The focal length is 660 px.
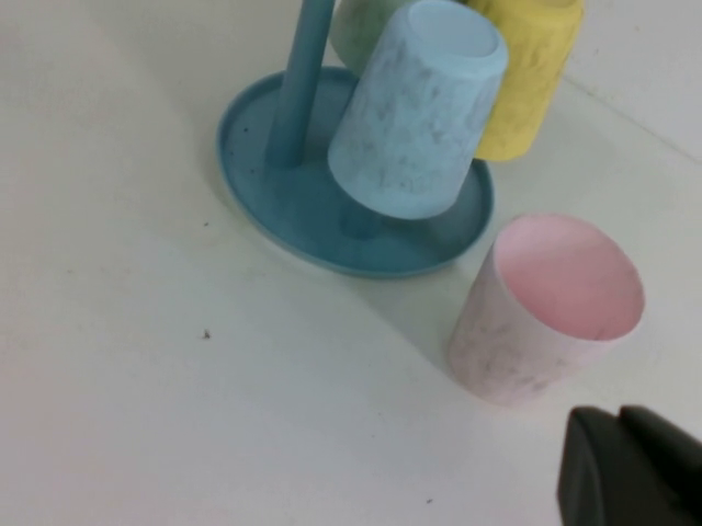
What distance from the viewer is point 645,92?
0.566m

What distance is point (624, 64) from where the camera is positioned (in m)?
0.563

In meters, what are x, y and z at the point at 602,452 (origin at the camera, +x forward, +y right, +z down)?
(0.097, 0.037, 0.025)

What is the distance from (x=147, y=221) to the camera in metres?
0.382

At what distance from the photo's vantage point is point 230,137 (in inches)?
17.10

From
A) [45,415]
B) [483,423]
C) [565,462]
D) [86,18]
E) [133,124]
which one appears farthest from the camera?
[86,18]

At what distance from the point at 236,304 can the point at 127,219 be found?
0.266ft

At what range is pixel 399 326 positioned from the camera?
1.253ft

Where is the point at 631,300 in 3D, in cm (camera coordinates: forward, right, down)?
(32.6, 13.7, 1.1)

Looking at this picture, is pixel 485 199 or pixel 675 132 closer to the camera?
pixel 485 199

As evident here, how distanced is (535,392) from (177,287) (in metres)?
0.199

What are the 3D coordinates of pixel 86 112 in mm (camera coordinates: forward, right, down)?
(420, -165, -104)

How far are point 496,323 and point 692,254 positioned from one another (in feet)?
0.830

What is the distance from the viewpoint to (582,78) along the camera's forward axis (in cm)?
58.5

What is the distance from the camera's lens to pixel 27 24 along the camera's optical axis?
0.456 meters

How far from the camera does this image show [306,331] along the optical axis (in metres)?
0.364

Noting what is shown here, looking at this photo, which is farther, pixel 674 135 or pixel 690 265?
pixel 674 135

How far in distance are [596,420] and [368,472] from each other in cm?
23.1

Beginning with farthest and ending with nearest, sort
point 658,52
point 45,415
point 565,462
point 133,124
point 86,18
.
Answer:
point 658,52 > point 86,18 > point 133,124 > point 45,415 > point 565,462

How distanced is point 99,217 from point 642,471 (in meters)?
0.341

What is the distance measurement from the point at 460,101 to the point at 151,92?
23.4 centimetres

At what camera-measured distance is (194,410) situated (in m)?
0.322

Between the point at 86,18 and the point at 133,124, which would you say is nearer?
the point at 133,124
